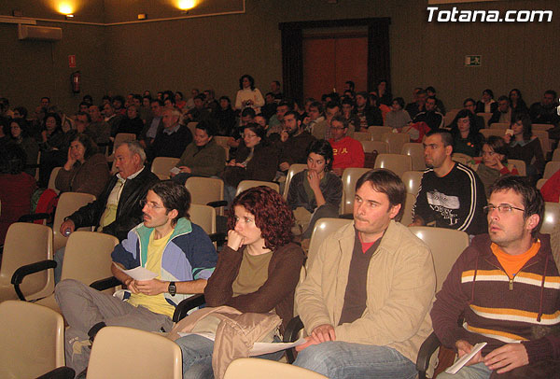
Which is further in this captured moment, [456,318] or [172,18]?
[172,18]

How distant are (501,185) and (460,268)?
0.40 meters

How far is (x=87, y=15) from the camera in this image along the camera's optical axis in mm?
14055

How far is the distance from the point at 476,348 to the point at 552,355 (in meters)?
0.28

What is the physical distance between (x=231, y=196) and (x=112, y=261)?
7.57 feet

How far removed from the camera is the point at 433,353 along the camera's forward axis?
87.0 inches

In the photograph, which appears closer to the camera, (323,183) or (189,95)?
(323,183)

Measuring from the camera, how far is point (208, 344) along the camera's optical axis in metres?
2.28

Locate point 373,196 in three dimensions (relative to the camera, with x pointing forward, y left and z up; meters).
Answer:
(2.27, -0.42, -0.03)

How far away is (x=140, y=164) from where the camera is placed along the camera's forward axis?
397 cm

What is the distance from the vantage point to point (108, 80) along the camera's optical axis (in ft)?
49.0

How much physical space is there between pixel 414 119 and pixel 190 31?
7375 mm

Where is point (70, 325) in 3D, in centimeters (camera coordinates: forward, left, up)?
(265, 110, -71)

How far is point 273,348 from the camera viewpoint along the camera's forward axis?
7.00 feet

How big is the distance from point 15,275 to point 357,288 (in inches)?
84.0

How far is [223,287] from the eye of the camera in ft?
7.92

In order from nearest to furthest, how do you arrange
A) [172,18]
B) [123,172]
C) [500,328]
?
[500,328] → [123,172] → [172,18]

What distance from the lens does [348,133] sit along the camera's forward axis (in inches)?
279

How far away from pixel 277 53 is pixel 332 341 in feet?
36.3

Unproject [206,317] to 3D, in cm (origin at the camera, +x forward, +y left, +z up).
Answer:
(231, 33, -59)

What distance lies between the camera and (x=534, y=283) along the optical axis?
2057 millimetres

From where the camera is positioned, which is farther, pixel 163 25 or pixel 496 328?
pixel 163 25

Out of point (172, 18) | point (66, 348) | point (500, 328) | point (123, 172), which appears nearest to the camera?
point (500, 328)
